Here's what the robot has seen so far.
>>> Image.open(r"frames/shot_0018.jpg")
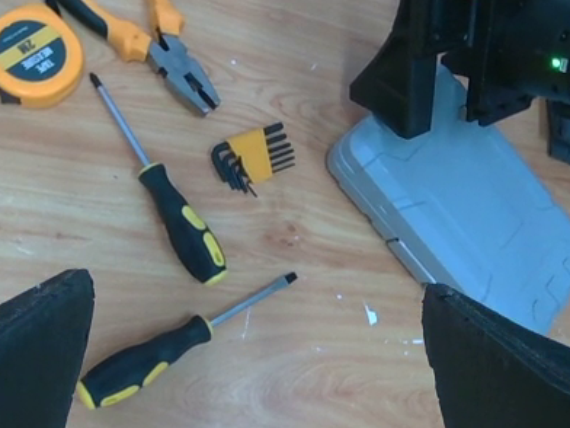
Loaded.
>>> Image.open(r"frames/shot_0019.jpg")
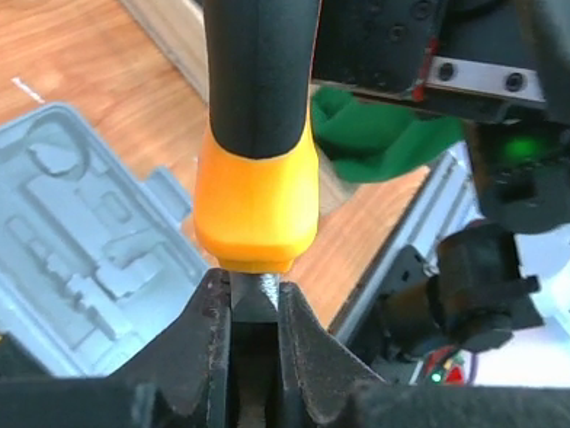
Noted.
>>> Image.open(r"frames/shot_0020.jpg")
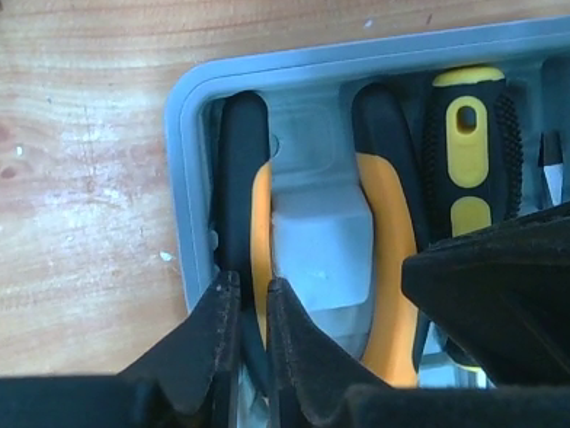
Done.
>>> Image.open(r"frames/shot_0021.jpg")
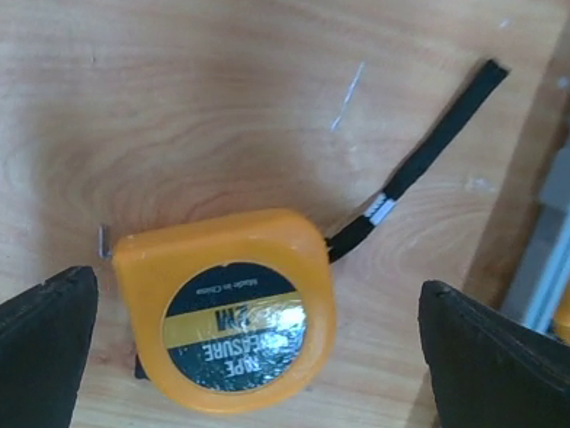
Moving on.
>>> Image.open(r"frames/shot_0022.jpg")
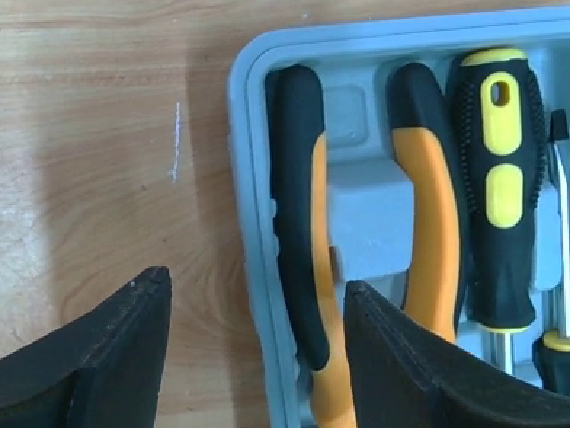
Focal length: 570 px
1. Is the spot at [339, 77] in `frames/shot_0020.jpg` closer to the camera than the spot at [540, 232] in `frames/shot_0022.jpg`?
Yes
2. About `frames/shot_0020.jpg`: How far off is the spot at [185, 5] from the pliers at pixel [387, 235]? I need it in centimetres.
Approximately 8.3 cm
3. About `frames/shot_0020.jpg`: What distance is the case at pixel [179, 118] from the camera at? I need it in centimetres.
Approximately 13.8 cm
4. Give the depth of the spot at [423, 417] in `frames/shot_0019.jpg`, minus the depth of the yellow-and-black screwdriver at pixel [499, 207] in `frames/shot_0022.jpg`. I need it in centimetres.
-12.9 cm
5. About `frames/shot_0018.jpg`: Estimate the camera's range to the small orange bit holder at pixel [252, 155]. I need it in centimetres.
Approximately 39.3 cm
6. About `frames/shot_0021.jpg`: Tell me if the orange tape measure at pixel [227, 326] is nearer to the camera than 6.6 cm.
No
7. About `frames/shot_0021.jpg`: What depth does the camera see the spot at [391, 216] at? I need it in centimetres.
Approximately 18.3 cm
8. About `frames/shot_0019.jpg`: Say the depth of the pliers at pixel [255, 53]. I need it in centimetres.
Approximately 7.7 cm
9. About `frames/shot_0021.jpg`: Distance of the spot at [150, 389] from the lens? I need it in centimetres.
Approximately 18.2 cm
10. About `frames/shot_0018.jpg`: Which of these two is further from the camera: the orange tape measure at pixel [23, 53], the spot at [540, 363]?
The orange tape measure at pixel [23, 53]
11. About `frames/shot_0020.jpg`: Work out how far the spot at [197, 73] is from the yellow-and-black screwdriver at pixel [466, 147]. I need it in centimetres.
Approximately 6.9 cm
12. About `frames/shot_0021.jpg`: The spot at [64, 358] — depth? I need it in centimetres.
Approximately 12.6 cm
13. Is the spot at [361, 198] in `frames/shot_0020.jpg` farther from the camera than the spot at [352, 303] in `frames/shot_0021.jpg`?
No
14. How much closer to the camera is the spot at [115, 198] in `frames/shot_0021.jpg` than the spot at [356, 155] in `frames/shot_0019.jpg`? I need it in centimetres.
33.3 cm
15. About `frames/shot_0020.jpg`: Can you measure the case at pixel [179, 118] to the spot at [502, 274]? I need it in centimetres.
Approximately 8.1 cm
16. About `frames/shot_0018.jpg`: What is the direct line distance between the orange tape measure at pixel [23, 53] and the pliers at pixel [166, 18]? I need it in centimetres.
Approximately 9.5 cm
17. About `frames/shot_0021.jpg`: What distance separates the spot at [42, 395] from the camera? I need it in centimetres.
Approximately 11.4 cm
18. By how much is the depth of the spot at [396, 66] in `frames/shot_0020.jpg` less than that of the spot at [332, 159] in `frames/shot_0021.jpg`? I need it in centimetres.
3.1 cm
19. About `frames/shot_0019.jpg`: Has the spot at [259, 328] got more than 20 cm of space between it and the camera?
No
